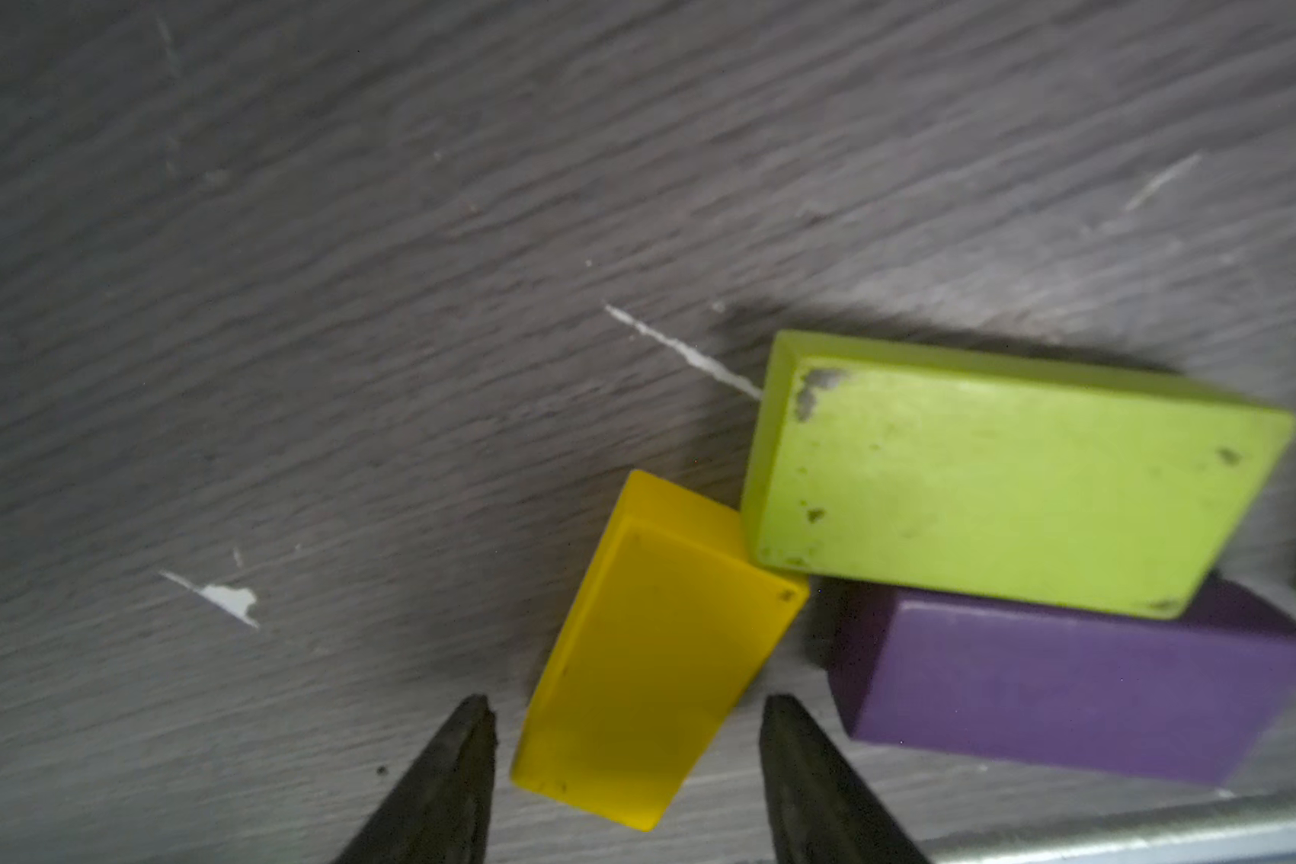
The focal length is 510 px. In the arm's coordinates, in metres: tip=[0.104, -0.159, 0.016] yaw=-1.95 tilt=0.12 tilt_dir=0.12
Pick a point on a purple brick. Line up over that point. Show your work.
Purple brick: at (1068, 688)
Spot straight below the gripper: (620, 728)
Gap right in the image ≈ 0.068 m
Gap up in the image ≈ 0.021 m
Image right, in the arm's axes = (cos(yaw), sin(yaw)) = (cos(-1.95), sin(-1.95)) = (-0.370, -0.929)
Image up, in the arm's axes = (-sin(yaw), cos(yaw)) = (0.929, -0.370)
Move = gap right × image right + gap up × image up = 0.068 × (-0.370, -0.929) + 0.021 × (0.929, -0.370) = (-0.006, -0.071) m
Target = tip + move = (0.104, -0.159) + (-0.006, -0.071) = (0.098, -0.230) m
Length of the move = √((-0.006)² + (-0.071)²) = 0.071 m
Lined up already (within 0.02 m)? 0.071 ≥ 0.02, so no
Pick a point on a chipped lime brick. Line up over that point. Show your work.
Chipped lime brick: at (998, 475)
Spot straight below the gripper: (620, 728)
Gap right in the image ≈ 0.050 m
Gap up in the image ≈ 0.053 m
Image right, in the arm's axes = (cos(yaw), sin(yaw)) = (cos(-1.95), sin(-1.95)) = (-0.370, -0.929)
Image up, in the arm's axes = (-sin(yaw), cos(yaw)) = (0.929, -0.370)
Move = gap right × image right + gap up × image up = 0.050 × (-0.370, -0.929) + 0.053 × (0.929, -0.370) = (0.031, -0.066) m
Target = tip + move = (0.104, -0.159) + (0.031, -0.066) = (0.135, -0.225) m
Length of the move = √(0.031² + (-0.066)²) = 0.073 m
Lined up already (within 0.02 m)? 0.073 ≥ 0.02, so no
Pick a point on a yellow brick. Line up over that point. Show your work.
Yellow brick: at (645, 657)
Spot straight below the gripper: (620, 728)
Gap right in the image ≈ 0.004 m
Gap up in the image ≈ 0.021 m
Image right, in the arm's axes = (cos(yaw), sin(yaw)) = (cos(-1.95), sin(-1.95)) = (-0.370, -0.929)
Image up, in the arm's axes = (-sin(yaw), cos(yaw)) = (0.929, -0.370)
Move = gap right × image right + gap up × image up = 0.004 × (-0.370, -0.929) + 0.021 × (0.929, -0.370) = (0.018, -0.011) m
Target = tip + move = (0.104, -0.159) + (0.018, -0.011) = (0.122, -0.170) m
Length of the move = √(0.018² + (-0.011)²) = 0.021 m
Lined up already (within 0.02 m)? 0.021 ≥ 0.02, so no
